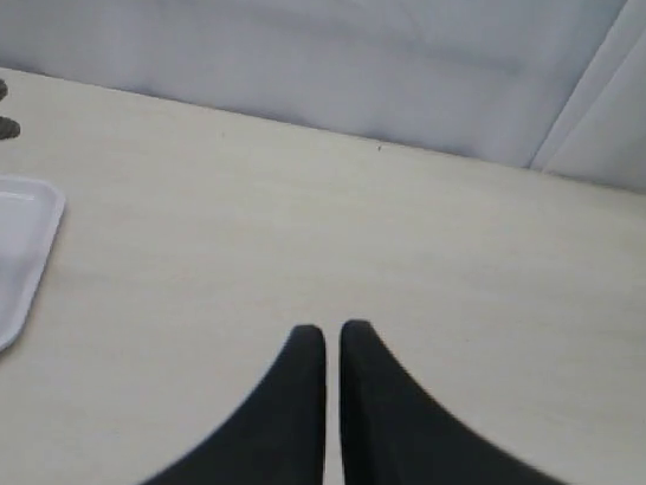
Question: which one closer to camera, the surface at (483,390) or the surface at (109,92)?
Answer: surface at (483,390)

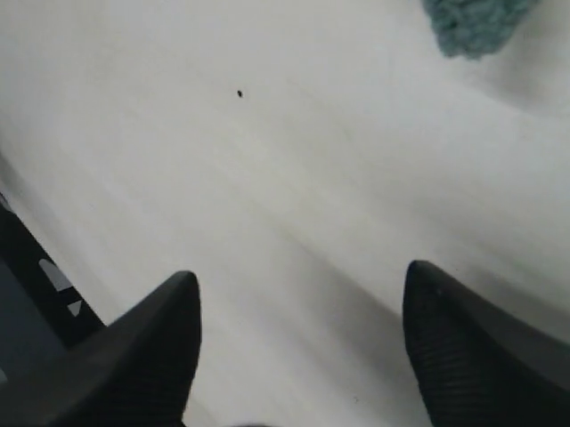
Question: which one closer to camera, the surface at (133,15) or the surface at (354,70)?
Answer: surface at (354,70)

